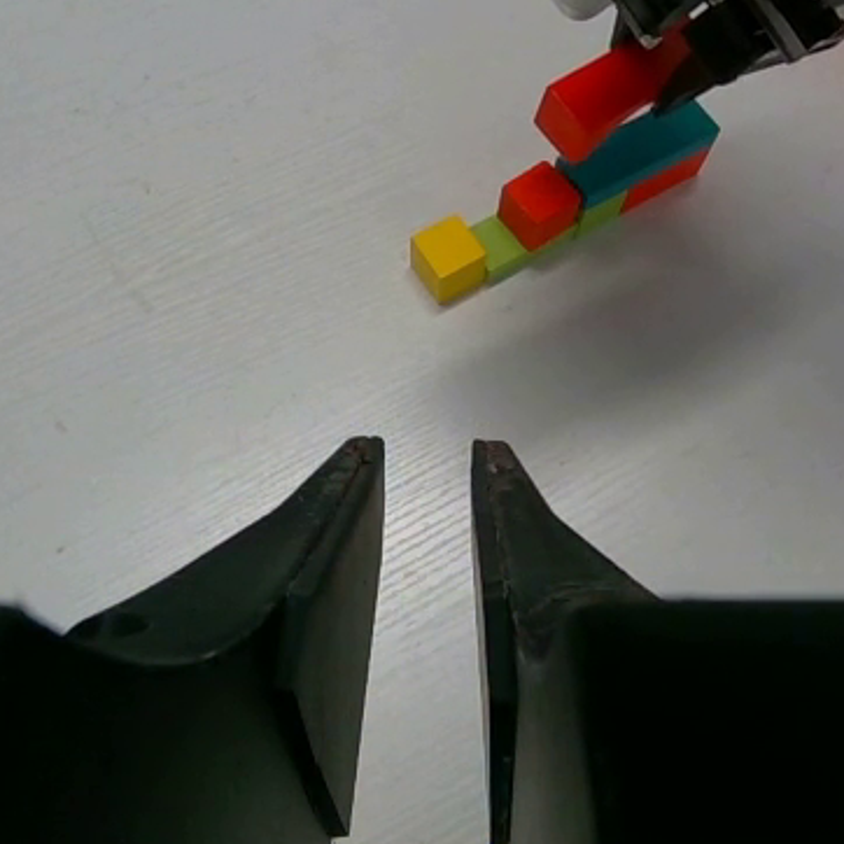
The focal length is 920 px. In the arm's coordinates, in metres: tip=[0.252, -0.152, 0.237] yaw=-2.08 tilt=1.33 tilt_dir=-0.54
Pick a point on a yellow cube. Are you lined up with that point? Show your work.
Yellow cube: at (446, 255)
Where the gripper would land if lowered straight down: (396, 651)
Error right in the image ~ 0.017 m
Error up in the image ~ 0.163 m
Image right, in the arm's axes = (cos(yaw), sin(yaw)) = (cos(-2.08), sin(-2.08)) = (-0.487, -0.873)
Image up, in the arm's axes = (-sin(yaw), cos(yaw)) = (0.873, -0.487)
Move = error right * image right + error up * image up = 0.017 * (-0.487, -0.873) + 0.163 * (0.873, -0.487) = (0.134, -0.094) m
New position = tip + move = (0.252, -0.152) + (0.134, -0.094) = (0.386, -0.246) m
Length of the move = sqrt(0.134**2 + (-0.094)**2) = 0.164 m
Lined up (within 0.02 m)? 0.164 >= 0.02, so no
